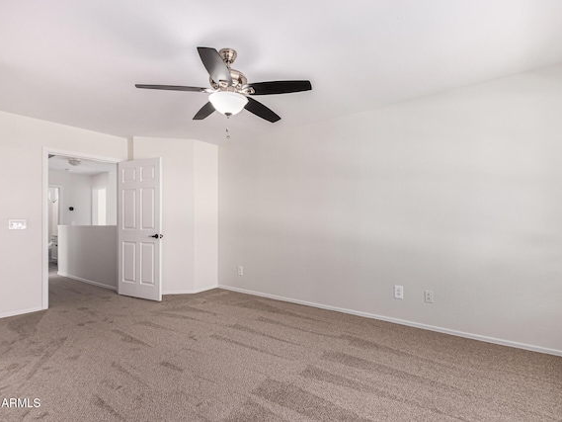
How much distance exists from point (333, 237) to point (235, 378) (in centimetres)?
203

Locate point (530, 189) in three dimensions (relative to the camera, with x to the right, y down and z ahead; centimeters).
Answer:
(213, -18, 255)

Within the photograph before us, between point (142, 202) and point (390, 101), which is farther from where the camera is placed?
point (142, 202)

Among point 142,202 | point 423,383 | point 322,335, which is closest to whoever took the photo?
point 423,383

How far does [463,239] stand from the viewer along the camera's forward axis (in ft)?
9.35

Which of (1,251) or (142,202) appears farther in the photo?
(142,202)

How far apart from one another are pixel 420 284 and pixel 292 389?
1786 mm

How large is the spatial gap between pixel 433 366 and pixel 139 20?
3.13 m

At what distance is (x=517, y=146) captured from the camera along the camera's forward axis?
2.61 metres

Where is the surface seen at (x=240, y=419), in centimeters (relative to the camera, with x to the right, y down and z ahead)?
(-23, 117, 170)

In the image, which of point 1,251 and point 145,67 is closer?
point 145,67

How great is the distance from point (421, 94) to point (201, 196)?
3.30 m

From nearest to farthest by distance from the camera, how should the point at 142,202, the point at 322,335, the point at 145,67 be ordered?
1. the point at 145,67
2. the point at 322,335
3. the point at 142,202

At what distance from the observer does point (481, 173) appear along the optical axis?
2768 mm

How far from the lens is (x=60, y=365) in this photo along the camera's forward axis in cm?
234

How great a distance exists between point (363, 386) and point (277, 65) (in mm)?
2434

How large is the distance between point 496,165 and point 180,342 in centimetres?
325

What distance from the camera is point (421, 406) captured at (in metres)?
1.81

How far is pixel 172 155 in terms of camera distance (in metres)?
4.62

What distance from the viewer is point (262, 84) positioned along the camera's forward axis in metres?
2.09

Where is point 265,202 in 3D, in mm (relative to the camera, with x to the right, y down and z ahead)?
(-227, -127, 4384)

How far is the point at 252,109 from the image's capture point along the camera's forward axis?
2.55 meters

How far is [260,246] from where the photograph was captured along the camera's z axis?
4424 mm
